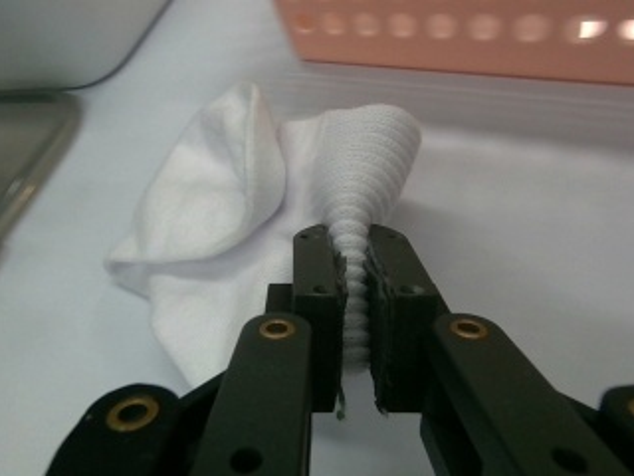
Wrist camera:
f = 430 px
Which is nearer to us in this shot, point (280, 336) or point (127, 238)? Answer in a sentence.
Between point (280, 336) and point (127, 238), the one more in the foreground is point (280, 336).
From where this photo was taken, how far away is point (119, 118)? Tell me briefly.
Point (119, 118) is at a depth of 225mm.
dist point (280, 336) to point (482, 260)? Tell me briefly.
The estimated distance from point (482, 260) to point (280, 336) is 82mm.
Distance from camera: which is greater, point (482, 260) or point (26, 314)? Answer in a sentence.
Comparing how far point (482, 260) and point (26, 314) are from the camera, the farther is point (26, 314).
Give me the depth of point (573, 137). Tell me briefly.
The camera sees point (573, 137) at a depth of 141mm.
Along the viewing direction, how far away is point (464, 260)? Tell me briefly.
The depth at point (464, 260) is 129mm.
